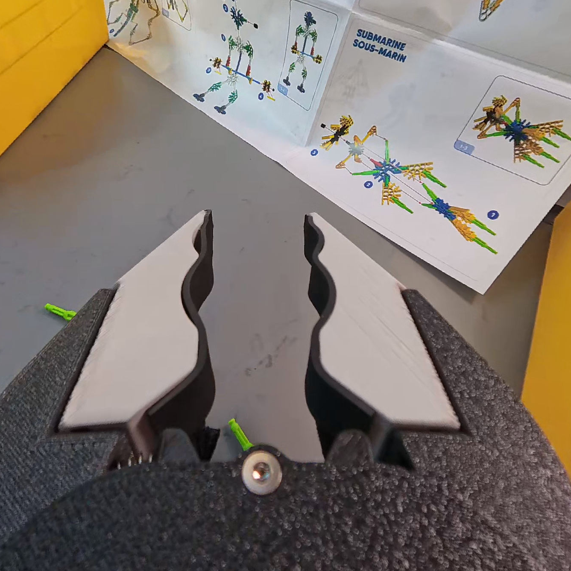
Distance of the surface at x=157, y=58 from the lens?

roughly 36.2 centimeters

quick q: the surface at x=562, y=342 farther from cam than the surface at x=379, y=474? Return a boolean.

true

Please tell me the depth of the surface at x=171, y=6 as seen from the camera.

roughly 34.5 centimeters

